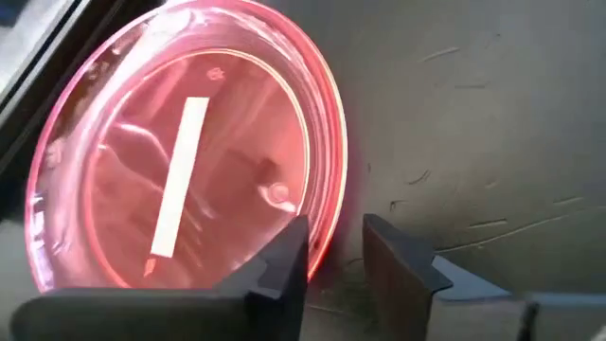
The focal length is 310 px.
**How far is it, along the gripper's heading, from the fingertips to the translucent red dish near (x=203, y=91)? Report lengths in cm. Round it. Leave out the unit.**
6

**alignment move for the translucent red dish near (x=203, y=91)? Report lengths in cm. Round it.**
left by 6 / up by 4

